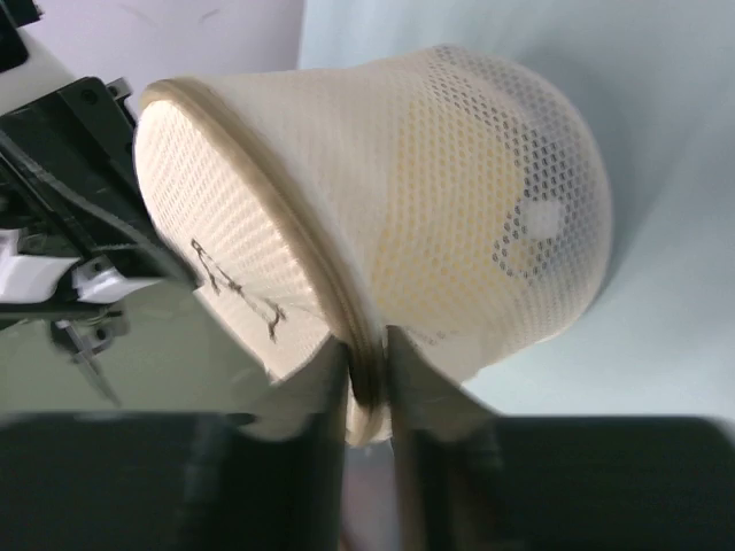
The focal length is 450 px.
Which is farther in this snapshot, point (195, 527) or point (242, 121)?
point (242, 121)

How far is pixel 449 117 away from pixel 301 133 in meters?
0.057

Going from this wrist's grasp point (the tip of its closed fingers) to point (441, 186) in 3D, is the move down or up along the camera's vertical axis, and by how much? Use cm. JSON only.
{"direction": "up", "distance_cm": 4.6}

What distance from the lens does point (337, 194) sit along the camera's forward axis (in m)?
0.129

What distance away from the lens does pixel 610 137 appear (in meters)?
0.220

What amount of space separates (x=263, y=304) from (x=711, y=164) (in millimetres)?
186

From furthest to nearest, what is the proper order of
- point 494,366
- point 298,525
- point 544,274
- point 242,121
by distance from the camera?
point 494,366 > point 544,274 > point 242,121 > point 298,525

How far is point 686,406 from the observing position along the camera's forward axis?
19.7 centimetres

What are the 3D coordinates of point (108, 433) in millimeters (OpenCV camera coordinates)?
(-20, 12, 34)

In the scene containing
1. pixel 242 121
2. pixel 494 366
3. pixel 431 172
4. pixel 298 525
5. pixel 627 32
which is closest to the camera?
pixel 298 525

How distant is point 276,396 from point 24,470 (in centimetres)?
5.4

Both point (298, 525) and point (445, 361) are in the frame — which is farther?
point (445, 361)

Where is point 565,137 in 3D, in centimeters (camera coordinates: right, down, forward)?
(7.9, -5.5, 18.2)

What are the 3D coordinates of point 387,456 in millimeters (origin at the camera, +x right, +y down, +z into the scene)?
(20, 191, 473)

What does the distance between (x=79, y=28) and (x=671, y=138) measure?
690 mm

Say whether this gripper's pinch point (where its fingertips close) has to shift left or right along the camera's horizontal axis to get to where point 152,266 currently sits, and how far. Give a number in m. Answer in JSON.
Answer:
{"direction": "left", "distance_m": 0.128}

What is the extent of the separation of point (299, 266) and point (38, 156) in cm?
19.8

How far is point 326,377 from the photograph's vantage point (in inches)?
3.79

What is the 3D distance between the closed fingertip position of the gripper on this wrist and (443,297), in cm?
2.8

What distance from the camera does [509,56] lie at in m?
0.278

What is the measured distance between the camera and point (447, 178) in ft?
0.490

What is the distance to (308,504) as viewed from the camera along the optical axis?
2.49 inches

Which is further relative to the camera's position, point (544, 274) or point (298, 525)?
point (544, 274)

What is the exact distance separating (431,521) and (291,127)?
0.104 meters

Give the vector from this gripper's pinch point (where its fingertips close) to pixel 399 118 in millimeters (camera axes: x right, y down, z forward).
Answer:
(11, -68, 0)

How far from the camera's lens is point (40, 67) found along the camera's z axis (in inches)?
9.30

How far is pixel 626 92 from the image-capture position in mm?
211
